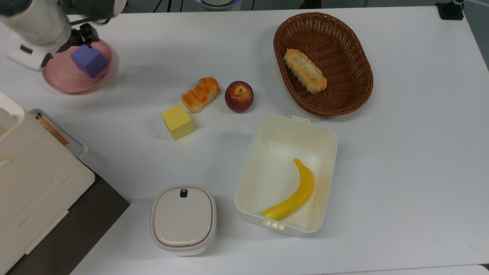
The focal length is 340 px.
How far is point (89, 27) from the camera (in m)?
0.744
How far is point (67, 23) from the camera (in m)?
0.643
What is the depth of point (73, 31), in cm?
71.5
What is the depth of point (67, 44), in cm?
69.3
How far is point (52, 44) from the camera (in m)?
0.625
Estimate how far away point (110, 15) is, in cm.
58.6
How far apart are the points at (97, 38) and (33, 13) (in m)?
0.273
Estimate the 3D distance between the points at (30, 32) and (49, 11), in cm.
4.6
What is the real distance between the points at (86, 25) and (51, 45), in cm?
13.3
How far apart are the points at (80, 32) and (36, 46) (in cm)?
13.4
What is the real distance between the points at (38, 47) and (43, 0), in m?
0.131
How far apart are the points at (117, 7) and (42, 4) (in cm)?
11.1
